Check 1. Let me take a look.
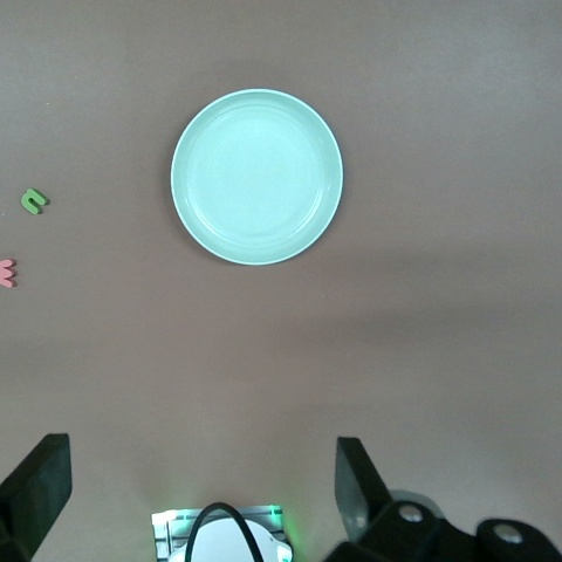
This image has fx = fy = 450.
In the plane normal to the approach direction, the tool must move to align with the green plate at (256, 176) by 3.8 cm right and 14.2 cm up.
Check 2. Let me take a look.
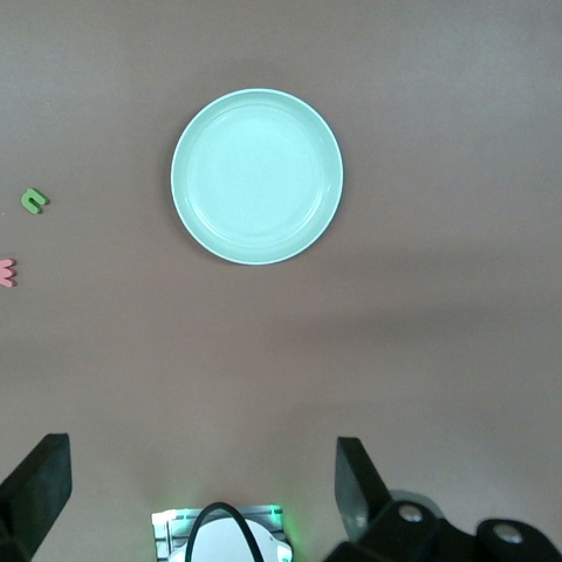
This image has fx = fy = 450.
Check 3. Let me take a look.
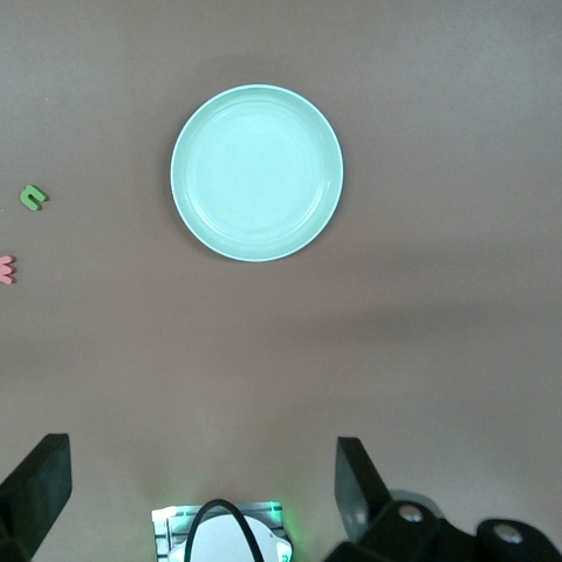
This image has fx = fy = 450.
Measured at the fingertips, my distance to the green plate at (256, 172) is 42.0 cm.
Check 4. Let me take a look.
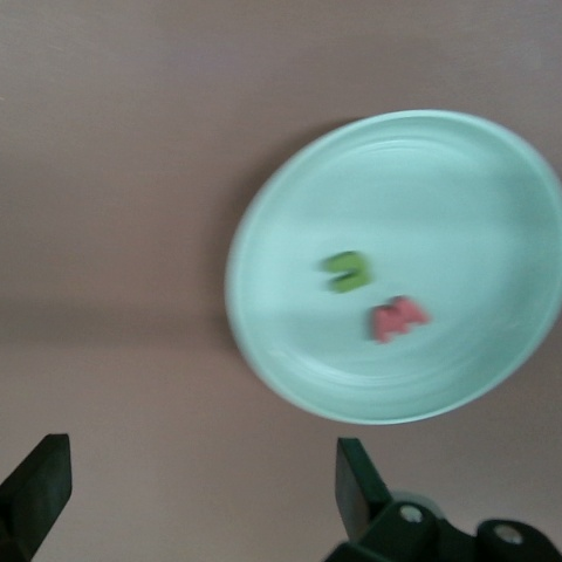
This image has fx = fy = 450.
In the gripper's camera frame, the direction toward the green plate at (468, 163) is up.
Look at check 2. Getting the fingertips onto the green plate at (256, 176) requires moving 3.8 cm right, 14.2 cm up and 39.2 cm forward.
